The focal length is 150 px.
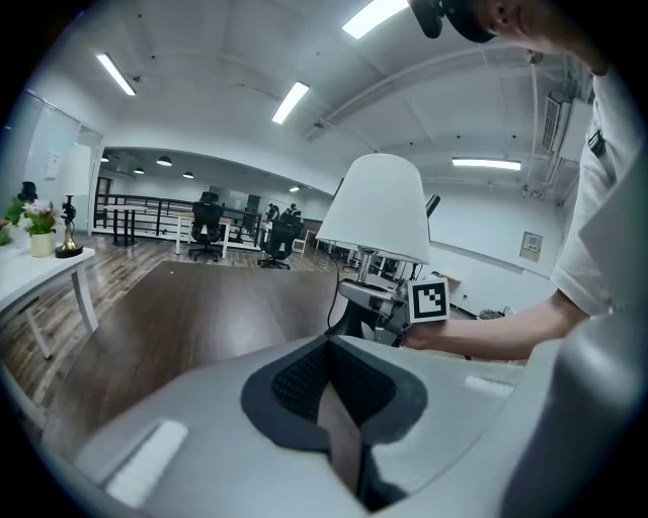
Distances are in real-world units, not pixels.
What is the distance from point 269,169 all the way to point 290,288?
13.193 feet

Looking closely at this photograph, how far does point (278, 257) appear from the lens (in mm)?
2634

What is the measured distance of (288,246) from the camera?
2627 mm

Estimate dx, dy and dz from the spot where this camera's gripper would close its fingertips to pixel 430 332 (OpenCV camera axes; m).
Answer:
(0.162, 0.062, 0.095)

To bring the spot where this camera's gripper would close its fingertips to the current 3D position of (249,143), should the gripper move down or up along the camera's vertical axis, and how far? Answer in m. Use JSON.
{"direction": "up", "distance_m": 2.927}

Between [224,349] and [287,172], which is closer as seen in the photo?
[224,349]

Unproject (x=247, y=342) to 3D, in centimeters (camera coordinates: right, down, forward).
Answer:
(-14.4, 15.1, 24.6)

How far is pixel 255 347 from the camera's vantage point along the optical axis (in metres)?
0.241

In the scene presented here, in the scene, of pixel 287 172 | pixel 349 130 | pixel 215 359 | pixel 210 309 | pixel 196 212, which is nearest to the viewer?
pixel 215 359

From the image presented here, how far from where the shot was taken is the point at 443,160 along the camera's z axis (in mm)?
2528

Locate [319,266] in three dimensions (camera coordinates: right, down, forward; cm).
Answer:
(-15.8, 14.7, 399.0)

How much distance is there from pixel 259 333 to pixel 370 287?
0.236 m

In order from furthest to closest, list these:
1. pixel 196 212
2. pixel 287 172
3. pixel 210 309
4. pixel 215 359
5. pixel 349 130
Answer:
pixel 287 172 → pixel 349 130 → pixel 196 212 → pixel 210 309 → pixel 215 359

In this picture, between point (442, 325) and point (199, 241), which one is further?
point (199, 241)

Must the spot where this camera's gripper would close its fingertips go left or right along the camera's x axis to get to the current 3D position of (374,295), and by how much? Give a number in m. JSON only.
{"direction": "right", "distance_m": 0.071}

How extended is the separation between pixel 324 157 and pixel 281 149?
50.62 inches

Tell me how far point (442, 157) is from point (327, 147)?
298.3 centimetres

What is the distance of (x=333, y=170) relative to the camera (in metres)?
4.309

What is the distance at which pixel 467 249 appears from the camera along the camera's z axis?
2.819 m

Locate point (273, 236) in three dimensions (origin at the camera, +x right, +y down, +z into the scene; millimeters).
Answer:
(-858, -413, 2455)

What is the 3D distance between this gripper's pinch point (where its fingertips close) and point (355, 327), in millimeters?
175

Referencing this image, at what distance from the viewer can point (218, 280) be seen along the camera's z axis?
428 millimetres

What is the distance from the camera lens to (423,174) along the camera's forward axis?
3356 mm

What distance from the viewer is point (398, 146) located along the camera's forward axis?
2891 millimetres

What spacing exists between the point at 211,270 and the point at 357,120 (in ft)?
12.180

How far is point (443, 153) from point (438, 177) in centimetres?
97.9

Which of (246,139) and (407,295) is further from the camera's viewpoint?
(246,139)
